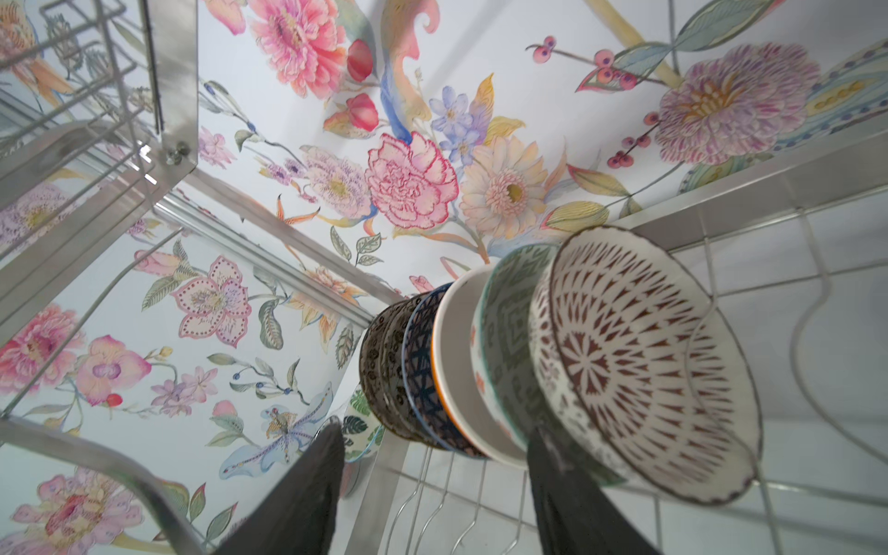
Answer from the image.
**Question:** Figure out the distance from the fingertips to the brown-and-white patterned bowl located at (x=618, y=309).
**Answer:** 13.5cm.

